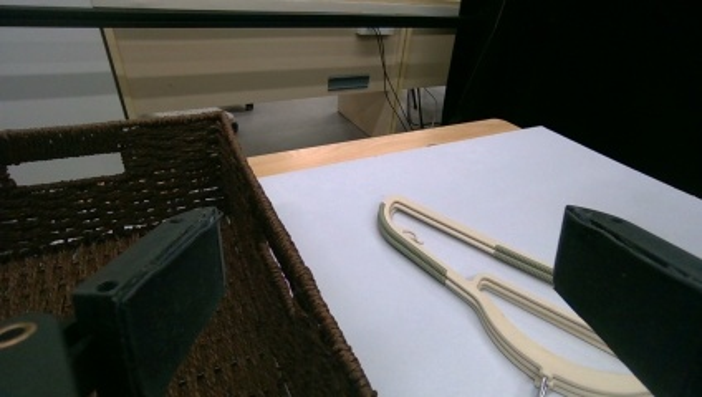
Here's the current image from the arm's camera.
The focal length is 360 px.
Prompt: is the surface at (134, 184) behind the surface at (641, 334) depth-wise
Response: Yep.

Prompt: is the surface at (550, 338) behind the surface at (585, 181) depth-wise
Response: Nope.

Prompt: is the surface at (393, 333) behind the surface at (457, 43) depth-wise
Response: Nope.

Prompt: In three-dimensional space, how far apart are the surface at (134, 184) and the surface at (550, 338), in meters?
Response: My estimate is 0.398m.

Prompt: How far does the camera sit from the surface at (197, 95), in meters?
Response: The surface at (197, 95) sits about 1.373m away.

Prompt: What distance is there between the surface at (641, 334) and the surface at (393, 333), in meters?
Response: Close to 0.241m.

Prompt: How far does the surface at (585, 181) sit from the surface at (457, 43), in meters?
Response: Estimated: 1.150m.

